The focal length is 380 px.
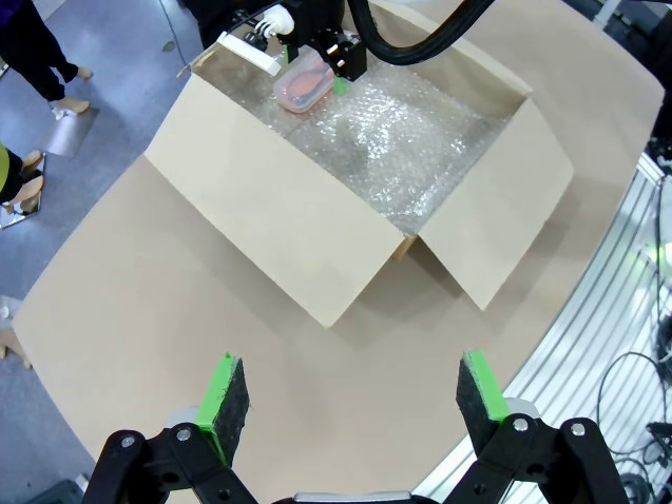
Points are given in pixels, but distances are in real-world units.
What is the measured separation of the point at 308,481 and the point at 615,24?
2.911m

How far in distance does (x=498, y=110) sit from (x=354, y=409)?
0.435m

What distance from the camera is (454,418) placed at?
0.418 m

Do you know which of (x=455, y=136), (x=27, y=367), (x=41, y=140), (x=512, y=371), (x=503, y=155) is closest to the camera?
(x=503, y=155)

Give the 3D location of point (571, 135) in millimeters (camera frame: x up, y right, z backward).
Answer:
(187, 374, -509)

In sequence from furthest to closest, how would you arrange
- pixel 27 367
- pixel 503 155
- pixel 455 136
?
pixel 27 367 > pixel 455 136 > pixel 503 155

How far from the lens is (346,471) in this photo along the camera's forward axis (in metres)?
0.407

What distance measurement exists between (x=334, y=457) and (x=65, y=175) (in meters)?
2.007

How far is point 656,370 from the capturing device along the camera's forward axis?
0.547m

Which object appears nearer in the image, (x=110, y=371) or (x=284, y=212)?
(x=284, y=212)

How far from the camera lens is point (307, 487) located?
403 mm

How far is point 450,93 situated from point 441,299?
0.300 m

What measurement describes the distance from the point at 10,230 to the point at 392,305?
2237mm

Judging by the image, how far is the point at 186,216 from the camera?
0.493 metres

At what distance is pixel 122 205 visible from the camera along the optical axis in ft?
1.648

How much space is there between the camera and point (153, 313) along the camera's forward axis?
461 mm

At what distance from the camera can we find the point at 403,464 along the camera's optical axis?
0.407 meters

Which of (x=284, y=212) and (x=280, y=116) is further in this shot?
(x=280, y=116)

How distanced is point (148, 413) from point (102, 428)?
8.6cm

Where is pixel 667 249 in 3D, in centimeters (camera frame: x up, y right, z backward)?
(0.9, 70.8, -59.5)

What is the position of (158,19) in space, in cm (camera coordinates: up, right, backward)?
(146.8, -111.3, -190.9)

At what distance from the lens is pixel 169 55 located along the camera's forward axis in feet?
5.916
